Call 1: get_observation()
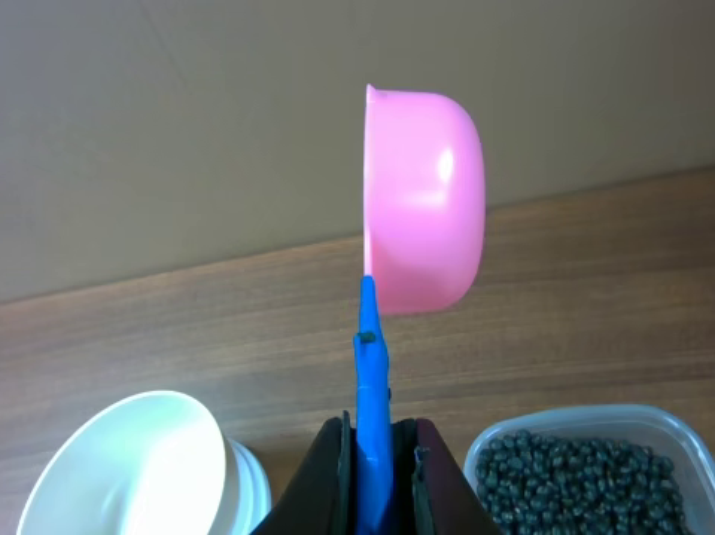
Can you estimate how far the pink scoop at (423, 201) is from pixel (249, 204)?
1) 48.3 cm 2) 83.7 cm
1)
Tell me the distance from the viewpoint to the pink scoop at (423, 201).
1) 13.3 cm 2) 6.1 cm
1)
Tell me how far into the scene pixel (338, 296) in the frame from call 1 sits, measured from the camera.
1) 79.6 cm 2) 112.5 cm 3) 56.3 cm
3)
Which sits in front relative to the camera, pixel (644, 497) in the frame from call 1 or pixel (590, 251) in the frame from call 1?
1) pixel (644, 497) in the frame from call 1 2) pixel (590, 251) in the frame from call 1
1)
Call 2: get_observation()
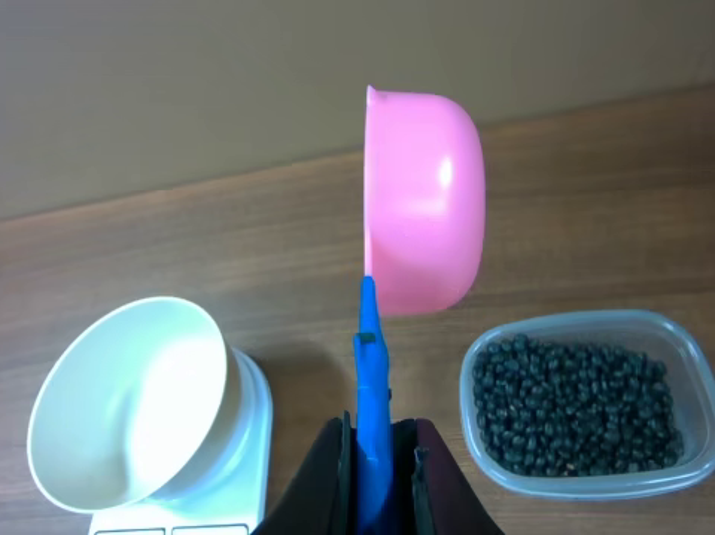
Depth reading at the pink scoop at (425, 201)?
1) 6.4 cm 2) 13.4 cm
2)
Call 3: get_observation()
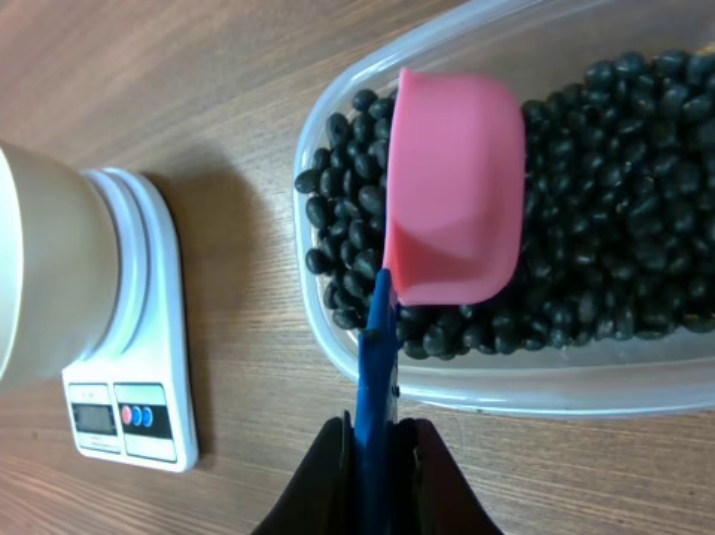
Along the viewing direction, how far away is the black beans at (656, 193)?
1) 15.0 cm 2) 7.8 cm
1)
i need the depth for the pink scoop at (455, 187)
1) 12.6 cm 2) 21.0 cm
1)
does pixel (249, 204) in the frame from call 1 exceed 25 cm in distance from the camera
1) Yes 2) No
1)
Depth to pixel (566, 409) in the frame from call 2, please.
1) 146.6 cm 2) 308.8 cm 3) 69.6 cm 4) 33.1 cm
4)
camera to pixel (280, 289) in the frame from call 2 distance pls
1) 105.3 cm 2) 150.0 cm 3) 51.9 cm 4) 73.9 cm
3)
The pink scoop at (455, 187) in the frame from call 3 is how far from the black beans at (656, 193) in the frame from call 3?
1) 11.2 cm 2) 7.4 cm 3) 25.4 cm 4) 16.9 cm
2)
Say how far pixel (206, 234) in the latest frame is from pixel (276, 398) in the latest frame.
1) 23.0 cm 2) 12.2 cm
2)
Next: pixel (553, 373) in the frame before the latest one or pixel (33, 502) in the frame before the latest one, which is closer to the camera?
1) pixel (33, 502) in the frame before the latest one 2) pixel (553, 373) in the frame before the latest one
2)
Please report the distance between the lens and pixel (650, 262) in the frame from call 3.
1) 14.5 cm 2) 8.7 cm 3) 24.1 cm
1)
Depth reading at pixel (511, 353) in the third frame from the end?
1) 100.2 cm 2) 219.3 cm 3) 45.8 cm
3)
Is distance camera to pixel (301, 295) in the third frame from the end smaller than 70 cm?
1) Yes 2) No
1)
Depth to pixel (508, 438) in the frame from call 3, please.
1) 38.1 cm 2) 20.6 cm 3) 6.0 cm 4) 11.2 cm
2)
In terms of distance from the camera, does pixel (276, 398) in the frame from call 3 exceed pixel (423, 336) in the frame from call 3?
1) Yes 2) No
1)
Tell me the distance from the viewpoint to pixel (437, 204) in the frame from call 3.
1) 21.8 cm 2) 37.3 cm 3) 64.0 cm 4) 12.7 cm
4)
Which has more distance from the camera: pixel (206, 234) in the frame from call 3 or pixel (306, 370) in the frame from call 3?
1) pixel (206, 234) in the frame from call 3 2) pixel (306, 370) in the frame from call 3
1)
